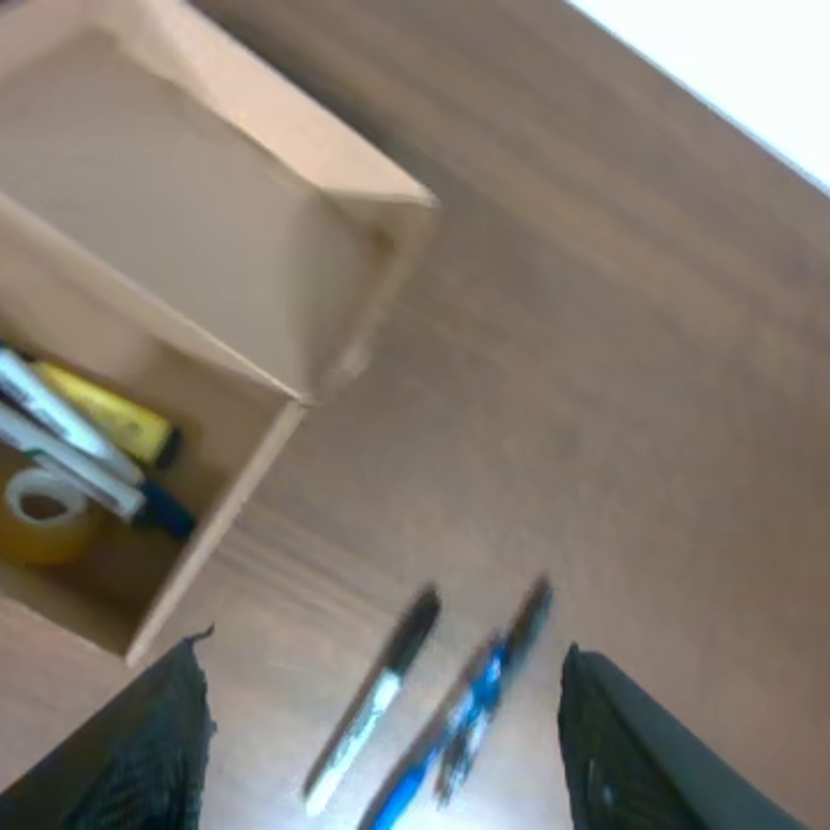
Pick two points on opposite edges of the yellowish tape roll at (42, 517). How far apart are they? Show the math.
Physical size ≈ 4.8 cm
Edge pixels: (40, 469), (40, 563)
Apparent size = 563 - 469 = 94 px
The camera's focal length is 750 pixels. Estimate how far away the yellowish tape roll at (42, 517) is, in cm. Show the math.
Depth = focal length · physical size / apparent size = 750 · 4.8 / 94 = 38.3 cm
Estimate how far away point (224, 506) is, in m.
0.33
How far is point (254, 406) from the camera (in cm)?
42.9
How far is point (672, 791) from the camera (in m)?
0.06
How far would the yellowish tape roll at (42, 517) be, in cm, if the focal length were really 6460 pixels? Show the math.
Depth = focal length · physical size / apparent size = 6460 · 4.8 / 94 = 329.9 cm
